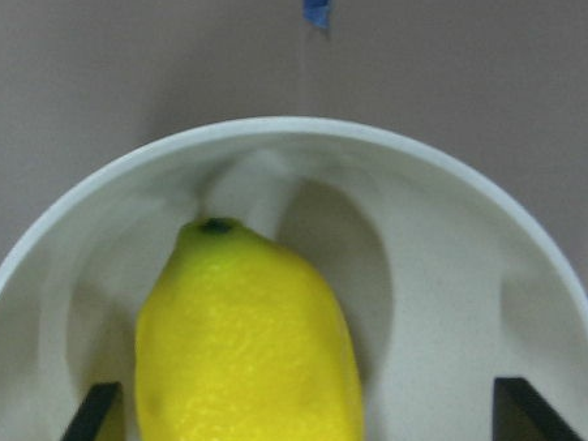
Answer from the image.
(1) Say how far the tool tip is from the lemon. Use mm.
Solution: 19 millimeters.
